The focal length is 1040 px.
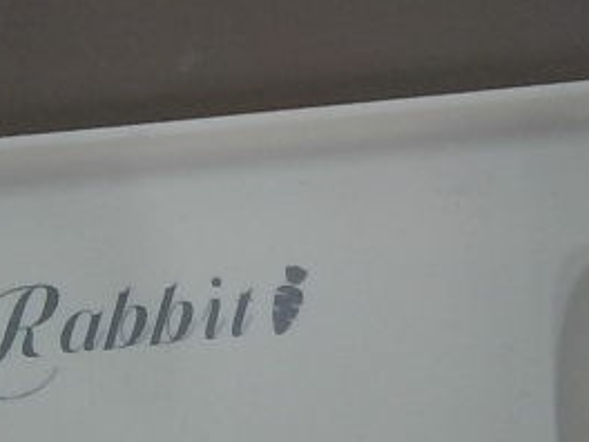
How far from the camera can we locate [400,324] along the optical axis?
0.839 ft

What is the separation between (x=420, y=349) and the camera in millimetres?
256

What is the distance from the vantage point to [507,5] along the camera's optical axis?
25.7 cm

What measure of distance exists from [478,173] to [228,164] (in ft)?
0.201

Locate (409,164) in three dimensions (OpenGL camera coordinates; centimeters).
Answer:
(2.8, 1.4, -25.5)

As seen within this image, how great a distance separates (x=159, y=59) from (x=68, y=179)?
37mm

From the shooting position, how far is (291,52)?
0.841 feet

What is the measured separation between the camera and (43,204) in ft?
0.833

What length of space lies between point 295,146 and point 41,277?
70 millimetres

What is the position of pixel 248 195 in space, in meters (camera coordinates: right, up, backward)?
(-0.011, 0.006, -0.255)

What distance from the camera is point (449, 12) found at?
25.7 centimetres

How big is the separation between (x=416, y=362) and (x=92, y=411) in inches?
3.18

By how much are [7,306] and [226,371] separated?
56mm

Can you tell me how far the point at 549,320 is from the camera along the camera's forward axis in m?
0.256

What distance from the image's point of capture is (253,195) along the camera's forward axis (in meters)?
0.255

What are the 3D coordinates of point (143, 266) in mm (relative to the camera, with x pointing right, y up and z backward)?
(-37, -11, -255)

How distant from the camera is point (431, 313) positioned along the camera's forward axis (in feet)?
0.839

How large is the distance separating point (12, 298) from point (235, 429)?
0.064m
